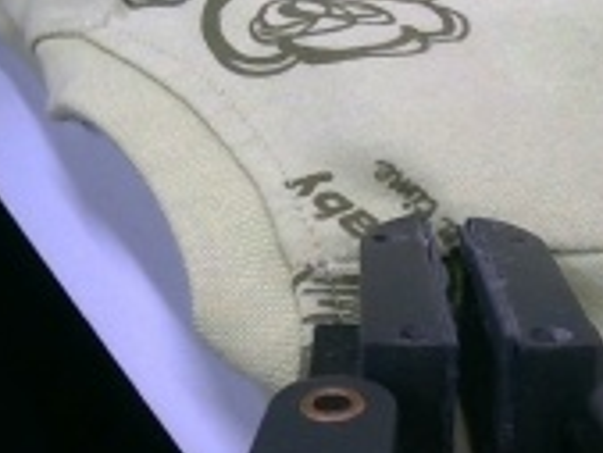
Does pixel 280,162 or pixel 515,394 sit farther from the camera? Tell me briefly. Looking at pixel 280,162 and pixel 515,394, the one further back is pixel 280,162.
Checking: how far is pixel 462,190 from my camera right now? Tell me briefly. Pixel 462,190 is at a depth of 10.4 centimetres.
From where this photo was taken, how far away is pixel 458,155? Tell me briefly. In camera coordinates, pixel 458,155 has a depth of 10.7 centimetres.
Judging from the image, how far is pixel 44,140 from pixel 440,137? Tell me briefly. Pixel 44,140 and pixel 440,137 are 10.0 centimetres apart.
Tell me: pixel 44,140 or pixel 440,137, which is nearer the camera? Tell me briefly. Of pixel 440,137 and pixel 44,140, the one nearer the lens is pixel 440,137.
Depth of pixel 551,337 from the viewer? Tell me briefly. Pixel 551,337 sits 7.4 centimetres from the camera.
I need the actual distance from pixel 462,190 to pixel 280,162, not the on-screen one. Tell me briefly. Pixel 280,162 lies at a distance from pixel 462,190 of about 2.6 centimetres.
